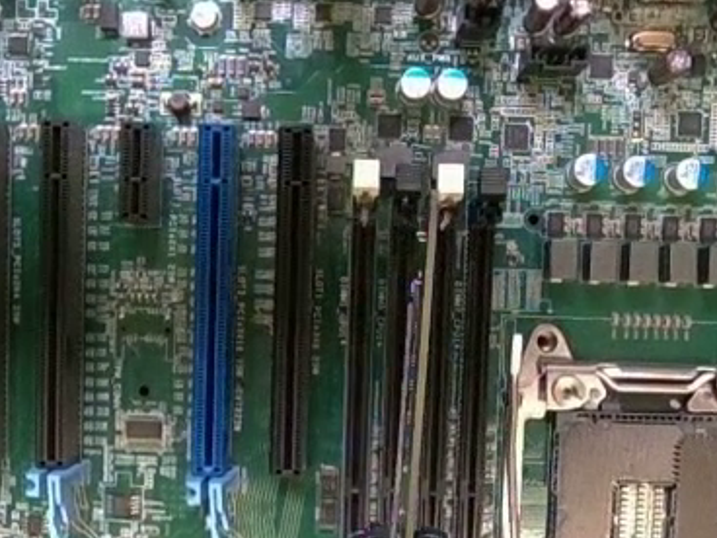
**Question:** The point at (488, 32) closer than 100 mm to the lens?
A: Yes
B: No
**Answer:** B: No

**Question:** I need to know if the empty silver processor socket at (661, 494) is closer than 500 mm to the camera.
A: No
B: Yes
**Answer:** B: Yes

**Question:** I want to know how far the white latch at (451, 176) is from the camera.
A: 187 mm
B: 90 mm
C: 389 mm
**Answer:** A: 187 mm

**Question:** Please report the distance between the lens and the point at (45, 423).
A: 271 mm
B: 135 mm
C: 191 mm
**Answer:** C: 191 mm

**Question:** How far does the point at (638, 199) lie from the point of view of this shot?
A: 383 mm
B: 112 mm
C: 207 mm
D: 709 mm
**Answer:** C: 207 mm

**Question:** what depth is the point at (225, 318) at
A: 389 mm
B: 194 mm
**Answer:** B: 194 mm

**Question:** How far does the point at (712, 145) lie from the point of view of this shot?
A: 412 mm
B: 208 mm
**Answer:** B: 208 mm

